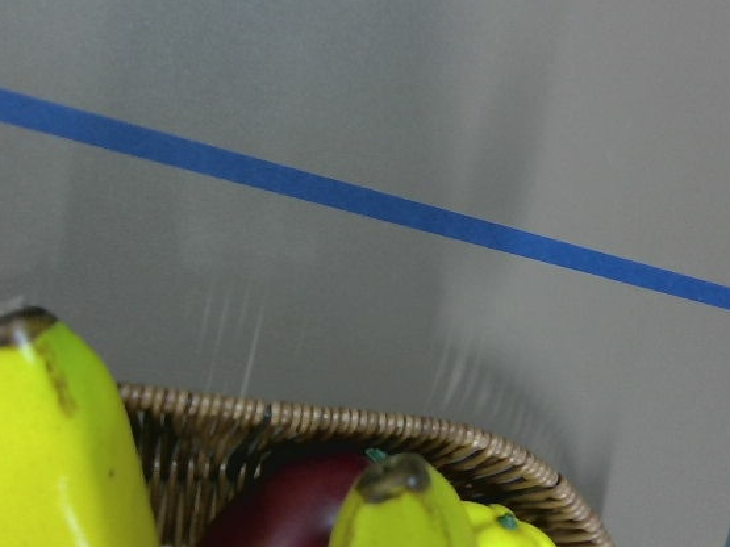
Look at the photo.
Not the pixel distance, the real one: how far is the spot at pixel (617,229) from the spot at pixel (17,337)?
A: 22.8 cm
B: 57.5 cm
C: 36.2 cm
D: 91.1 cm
A

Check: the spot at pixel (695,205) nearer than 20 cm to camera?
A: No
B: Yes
A

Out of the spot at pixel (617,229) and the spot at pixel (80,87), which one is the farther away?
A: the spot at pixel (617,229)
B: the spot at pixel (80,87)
A

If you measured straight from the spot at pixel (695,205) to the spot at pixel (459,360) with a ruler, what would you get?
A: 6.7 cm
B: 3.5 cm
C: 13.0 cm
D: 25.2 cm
C

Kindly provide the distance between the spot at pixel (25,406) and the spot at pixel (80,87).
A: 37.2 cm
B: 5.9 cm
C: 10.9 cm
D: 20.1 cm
C

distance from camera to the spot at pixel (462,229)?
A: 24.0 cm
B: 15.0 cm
A

